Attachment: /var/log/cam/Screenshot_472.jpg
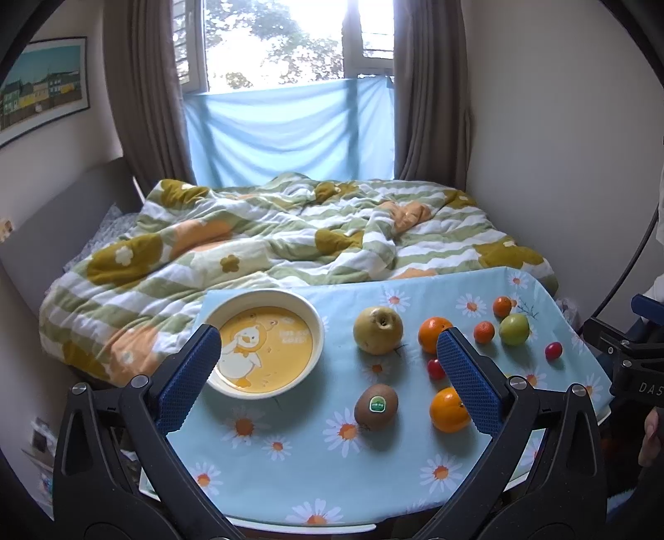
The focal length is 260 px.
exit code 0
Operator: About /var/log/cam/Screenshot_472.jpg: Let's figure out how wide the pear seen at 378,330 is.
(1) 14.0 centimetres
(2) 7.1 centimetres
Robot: (2) 7.1 centimetres
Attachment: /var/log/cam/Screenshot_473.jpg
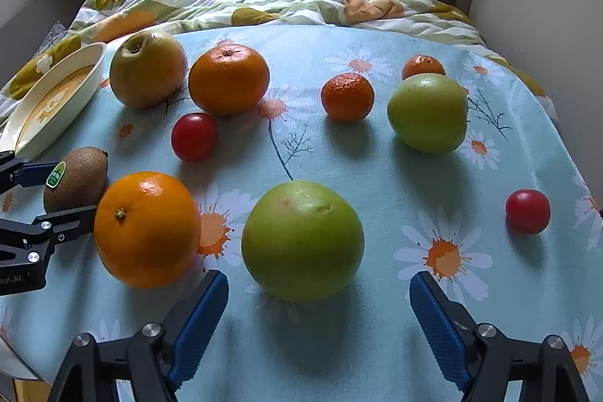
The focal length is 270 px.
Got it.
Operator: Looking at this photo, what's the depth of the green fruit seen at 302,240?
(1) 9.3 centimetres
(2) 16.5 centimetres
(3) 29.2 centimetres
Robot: (1) 9.3 centimetres
